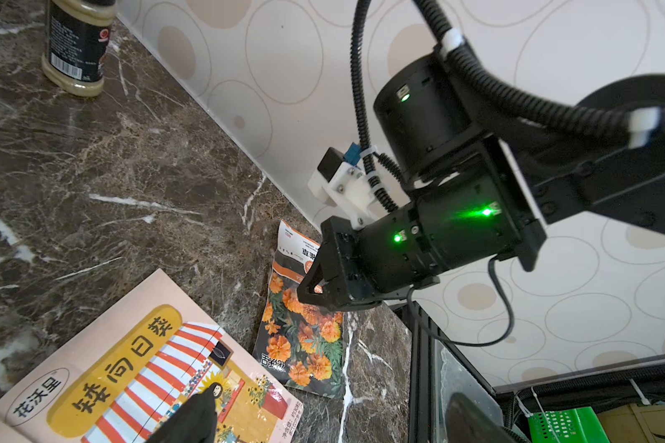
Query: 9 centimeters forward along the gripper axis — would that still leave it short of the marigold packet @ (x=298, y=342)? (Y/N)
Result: Y.
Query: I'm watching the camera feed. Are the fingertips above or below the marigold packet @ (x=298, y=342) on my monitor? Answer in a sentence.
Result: In the photo, the fingertips are below the marigold packet @ (x=298, y=342).
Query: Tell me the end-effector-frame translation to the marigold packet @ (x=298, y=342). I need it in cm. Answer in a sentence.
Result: Shift 2.9 centimeters to the left, 12.5 centimeters down and 15.8 centimeters forward.
